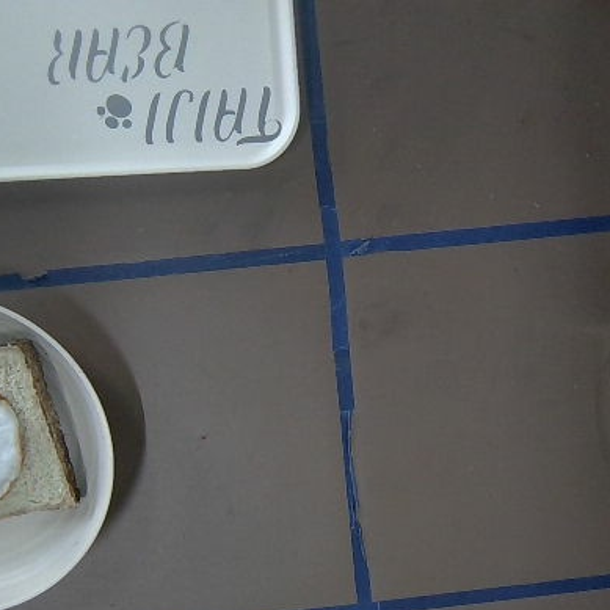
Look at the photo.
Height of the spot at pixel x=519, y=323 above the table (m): 0.00
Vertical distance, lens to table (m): 0.46
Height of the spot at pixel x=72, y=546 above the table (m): 0.02
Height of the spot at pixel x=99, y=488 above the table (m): 0.02
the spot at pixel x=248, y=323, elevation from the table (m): 0.00
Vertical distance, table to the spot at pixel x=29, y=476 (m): 0.02
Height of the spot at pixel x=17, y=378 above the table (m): 0.02
